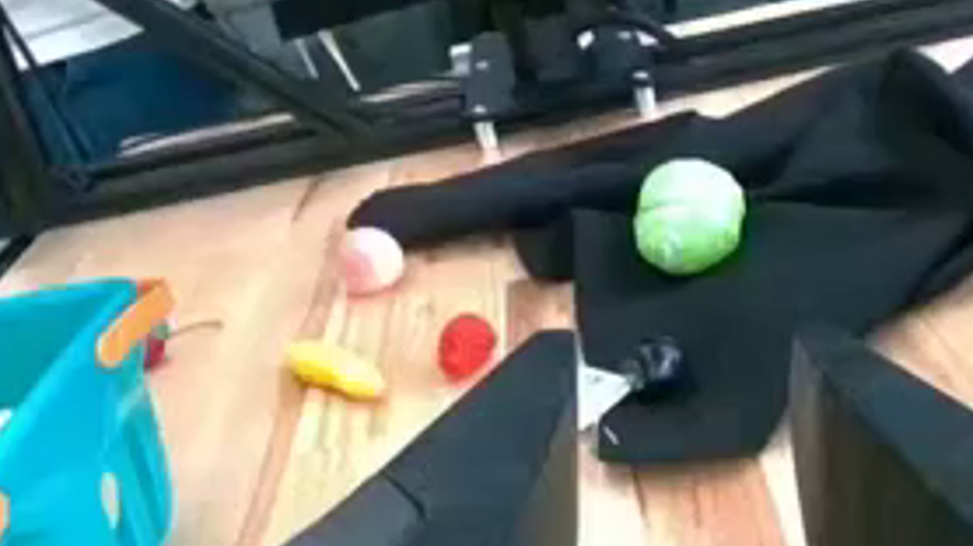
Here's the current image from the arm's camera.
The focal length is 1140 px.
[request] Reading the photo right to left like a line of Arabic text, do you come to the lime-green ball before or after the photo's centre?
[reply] before
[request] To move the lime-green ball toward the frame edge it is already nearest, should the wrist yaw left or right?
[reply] left
